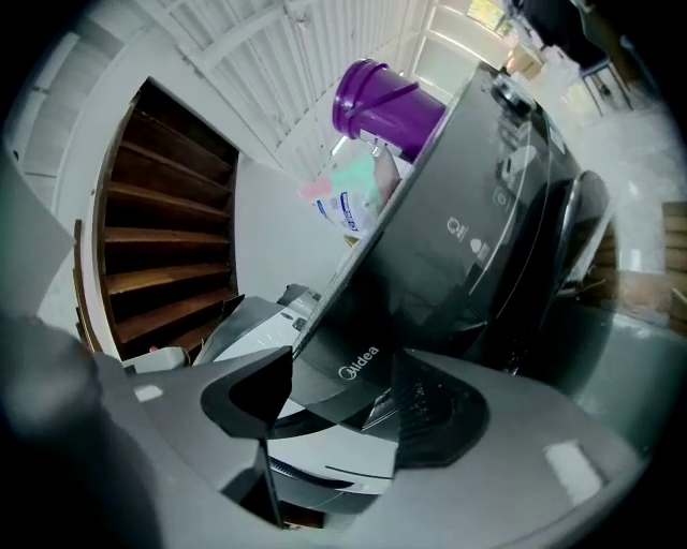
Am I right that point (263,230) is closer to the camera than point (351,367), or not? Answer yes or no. No
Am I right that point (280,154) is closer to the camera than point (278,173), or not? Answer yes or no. No
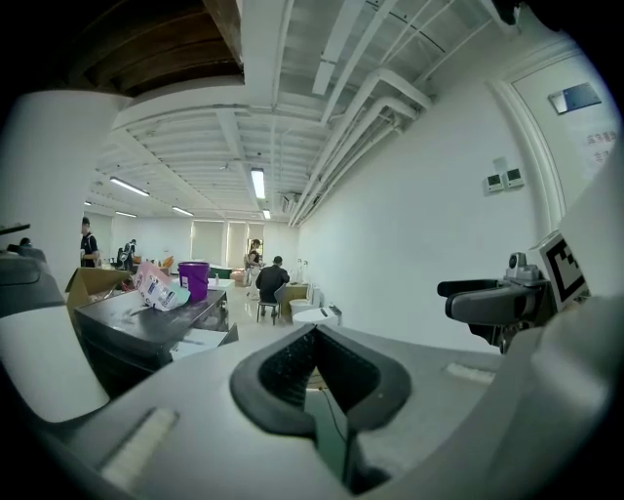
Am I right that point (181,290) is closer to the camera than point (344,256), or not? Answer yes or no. Yes
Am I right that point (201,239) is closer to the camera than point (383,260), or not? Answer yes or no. No
